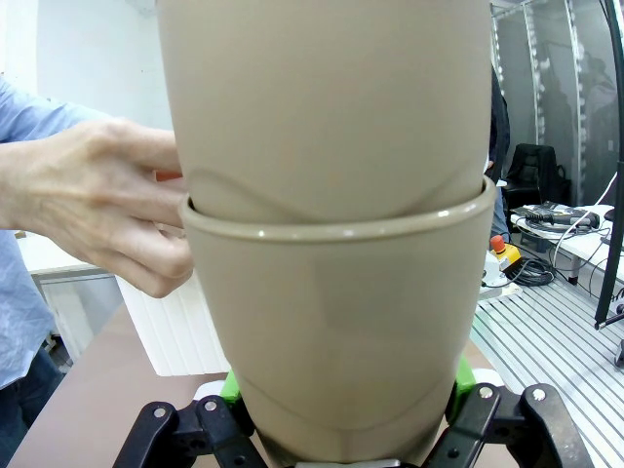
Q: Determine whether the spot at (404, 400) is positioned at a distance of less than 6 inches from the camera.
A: Yes.
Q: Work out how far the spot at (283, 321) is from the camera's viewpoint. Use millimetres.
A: I'd say 69 millimetres.
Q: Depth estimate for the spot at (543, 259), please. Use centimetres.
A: Around 89.0 centimetres.
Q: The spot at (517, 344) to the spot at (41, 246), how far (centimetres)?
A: Roughly 155.3 centimetres in a straight line.
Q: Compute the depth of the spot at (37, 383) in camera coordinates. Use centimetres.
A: 50.7 centimetres, roughly.
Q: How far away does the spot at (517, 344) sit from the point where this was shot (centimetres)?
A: That's 59.6 centimetres.
